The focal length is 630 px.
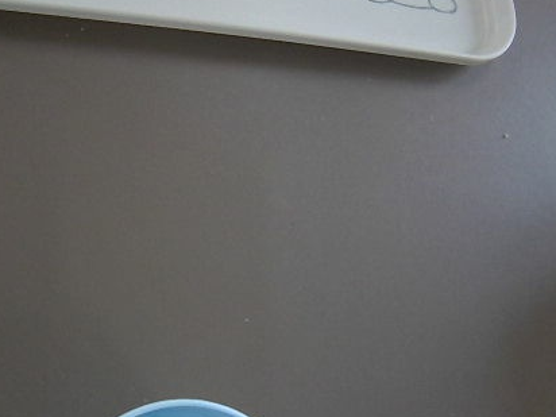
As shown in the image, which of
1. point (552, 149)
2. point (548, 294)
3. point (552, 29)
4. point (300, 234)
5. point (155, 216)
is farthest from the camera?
point (552, 29)

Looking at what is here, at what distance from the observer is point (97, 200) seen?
262 mm

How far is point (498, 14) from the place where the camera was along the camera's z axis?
1.223 ft

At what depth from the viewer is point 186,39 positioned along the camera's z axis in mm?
302

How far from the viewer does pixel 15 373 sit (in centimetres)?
22.9

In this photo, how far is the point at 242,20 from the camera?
0.315 metres

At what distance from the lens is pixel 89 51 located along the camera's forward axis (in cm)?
28.1

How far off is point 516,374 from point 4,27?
0.288 meters

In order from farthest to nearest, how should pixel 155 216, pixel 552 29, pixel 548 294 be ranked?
1. pixel 552 29
2. pixel 548 294
3. pixel 155 216

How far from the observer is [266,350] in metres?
0.270

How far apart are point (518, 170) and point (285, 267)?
0.497ft

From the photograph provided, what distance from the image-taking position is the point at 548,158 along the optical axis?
0.366 meters

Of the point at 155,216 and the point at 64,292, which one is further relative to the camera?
the point at 155,216

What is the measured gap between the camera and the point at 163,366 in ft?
0.825

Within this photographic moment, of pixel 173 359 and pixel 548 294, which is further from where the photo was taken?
pixel 548 294

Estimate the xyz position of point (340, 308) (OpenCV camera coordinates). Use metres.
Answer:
(0.029, 0.046, 0.290)

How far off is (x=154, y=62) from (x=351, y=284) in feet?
0.451

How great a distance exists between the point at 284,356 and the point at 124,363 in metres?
0.070

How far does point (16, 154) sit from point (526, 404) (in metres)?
0.265

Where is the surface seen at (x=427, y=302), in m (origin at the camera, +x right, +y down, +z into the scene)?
(0.072, 0.046, 0.308)

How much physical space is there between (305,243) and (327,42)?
0.104 m

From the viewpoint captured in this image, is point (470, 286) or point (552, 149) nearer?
point (470, 286)

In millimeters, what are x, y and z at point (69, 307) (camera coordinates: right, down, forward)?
(-84, 39, 244)
